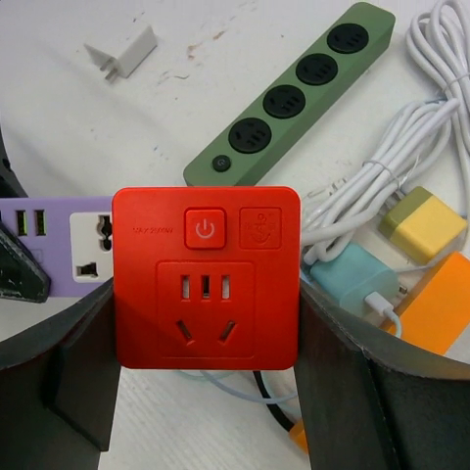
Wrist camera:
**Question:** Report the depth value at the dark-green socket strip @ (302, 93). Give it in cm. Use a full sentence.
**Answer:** The z-distance from the camera to the dark-green socket strip @ (302, 93) is 33.2 centimeters.

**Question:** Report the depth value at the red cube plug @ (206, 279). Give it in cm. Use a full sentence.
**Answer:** The z-distance from the camera to the red cube plug @ (206, 279) is 11.9 centimeters.

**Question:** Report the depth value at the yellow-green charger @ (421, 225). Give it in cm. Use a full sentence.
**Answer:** The z-distance from the camera to the yellow-green charger @ (421, 225) is 27.5 centimeters.

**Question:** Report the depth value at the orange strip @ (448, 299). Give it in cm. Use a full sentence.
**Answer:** The z-distance from the camera to the orange strip @ (448, 299) is 23.0 centimeters.

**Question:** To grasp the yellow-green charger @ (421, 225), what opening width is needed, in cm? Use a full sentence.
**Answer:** For the yellow-green charger @ (421, 225), the width is 4.5 centimeters.

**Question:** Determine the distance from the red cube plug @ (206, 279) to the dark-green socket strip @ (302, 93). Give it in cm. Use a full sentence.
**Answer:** The estimated distance from the dark-green socket strip @ (302, 93) to the red cube plug @ (206, 279) is 26.7 centimeters.

